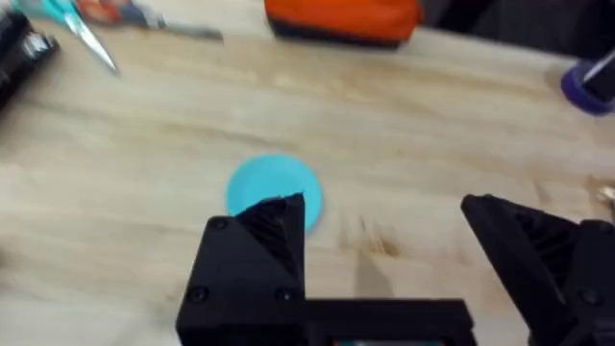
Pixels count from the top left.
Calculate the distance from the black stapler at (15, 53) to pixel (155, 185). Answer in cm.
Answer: About 24.0 centimeters apart.
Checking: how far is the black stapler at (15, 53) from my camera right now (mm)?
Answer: The depth is 427 millimeters.
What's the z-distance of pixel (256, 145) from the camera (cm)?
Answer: 45.3 centimeters or so.
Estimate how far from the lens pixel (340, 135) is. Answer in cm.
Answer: Roughly 48.1 centimeters from the viewpoint.
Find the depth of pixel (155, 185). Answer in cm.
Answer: That's 40.9 centimeters.
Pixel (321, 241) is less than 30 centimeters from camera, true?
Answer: no
